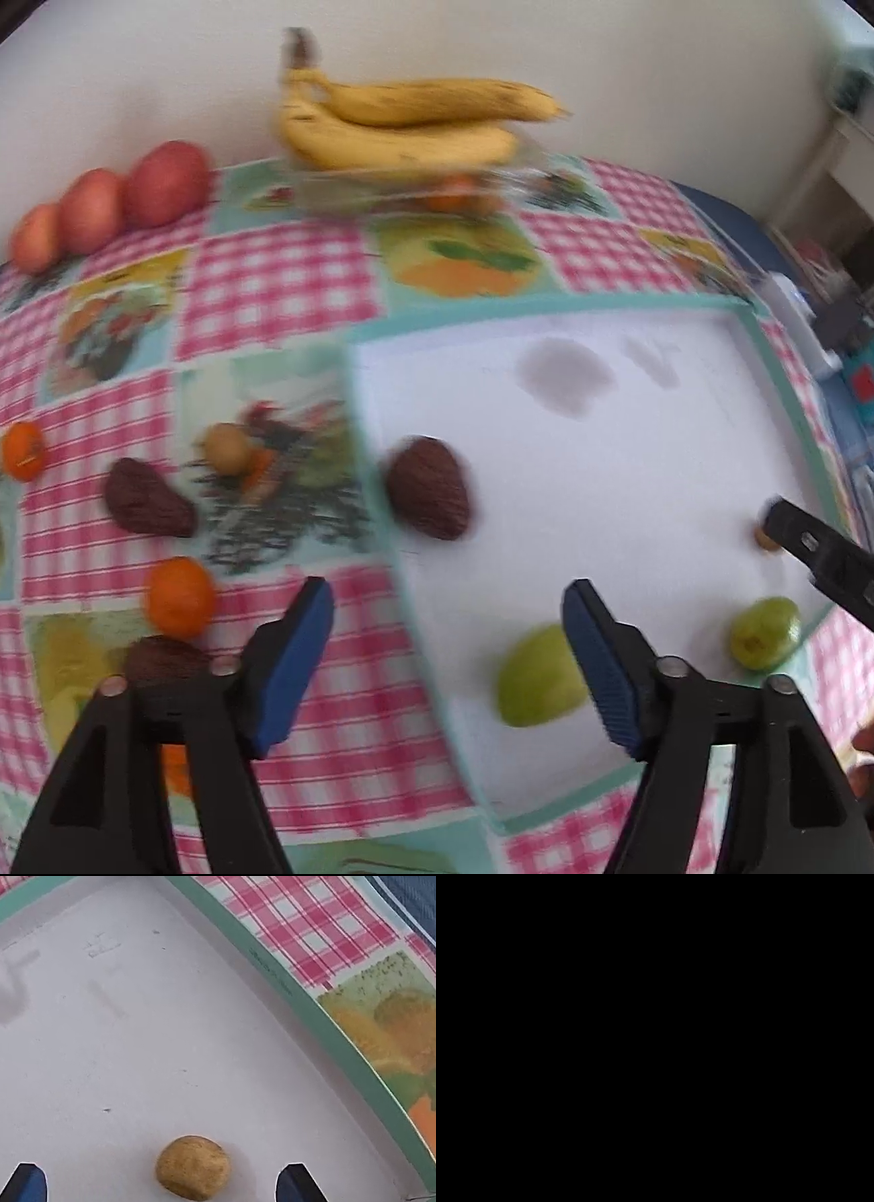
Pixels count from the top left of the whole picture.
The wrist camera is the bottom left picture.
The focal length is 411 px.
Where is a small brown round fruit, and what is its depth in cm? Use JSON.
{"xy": [194, 1167], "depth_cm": 13.8}
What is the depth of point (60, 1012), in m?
0.192
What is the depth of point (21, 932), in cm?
21.1
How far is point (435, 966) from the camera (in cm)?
18.0
